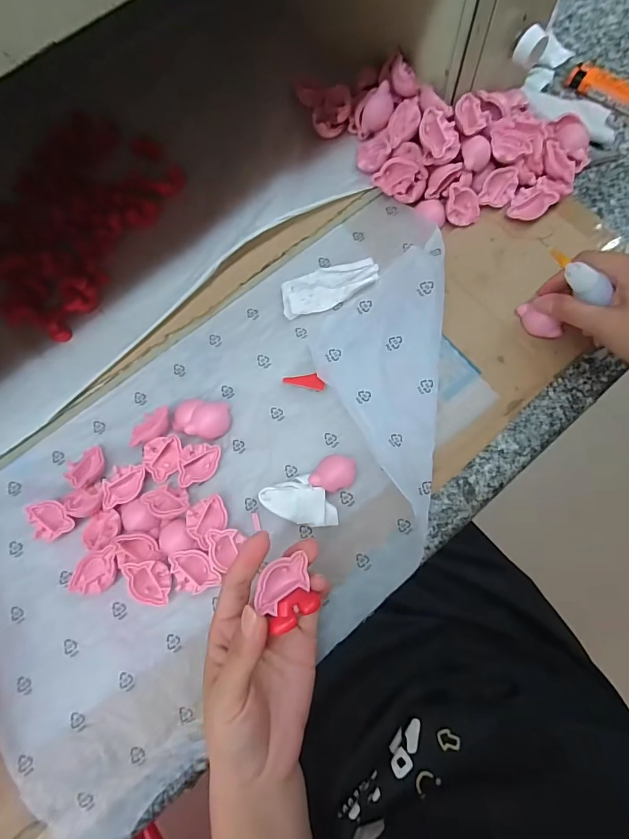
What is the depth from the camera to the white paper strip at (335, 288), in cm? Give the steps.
Edges: (282, 300), (378, 275)
True size across the line of sight ≈ 8.3 cm
Size in the image = √((378 − 282)² + (300 − 275)²) = 99 px
Focal length ≈ 430 px
Distance = focal length × true size / size in the image = 430 × 8.3 / 99 = 36.1 cm
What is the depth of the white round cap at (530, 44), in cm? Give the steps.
Edges: (542, 26), (518, 65)
True size across the line of sight ≈ 3.5 cm
Size in the image = √((542 − 518)² + (65 − 26)²) = 46 px
Distance = focal length × true size / size in the image = 430 × 3.5 / 46 = 32.7 cm
